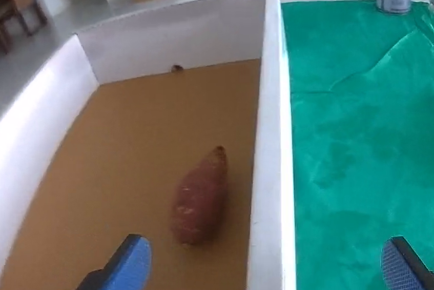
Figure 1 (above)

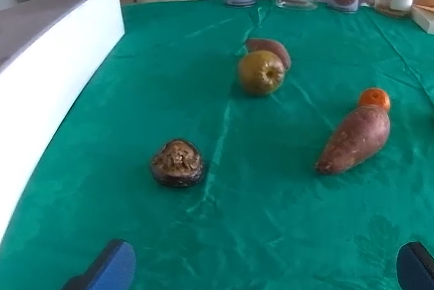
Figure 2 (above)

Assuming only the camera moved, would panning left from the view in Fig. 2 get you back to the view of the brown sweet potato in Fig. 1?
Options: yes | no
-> no
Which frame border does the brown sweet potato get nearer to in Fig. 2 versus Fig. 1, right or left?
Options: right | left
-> right
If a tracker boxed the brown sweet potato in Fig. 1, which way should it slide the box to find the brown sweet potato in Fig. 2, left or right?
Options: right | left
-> right
